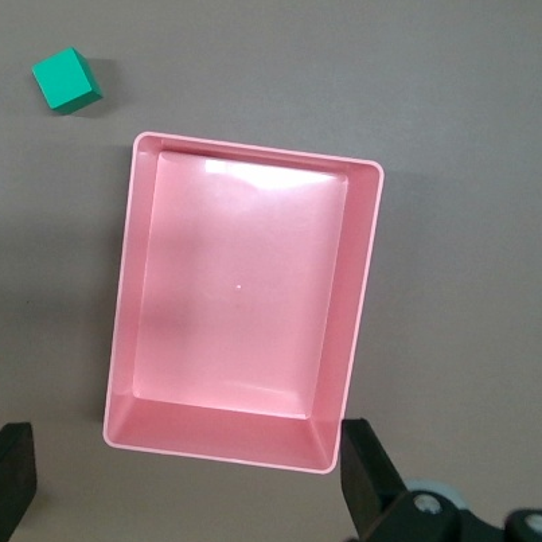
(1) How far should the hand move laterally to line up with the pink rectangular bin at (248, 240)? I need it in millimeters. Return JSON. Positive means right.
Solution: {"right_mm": 45}
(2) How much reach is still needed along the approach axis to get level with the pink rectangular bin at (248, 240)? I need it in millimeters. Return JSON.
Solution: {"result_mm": 446}
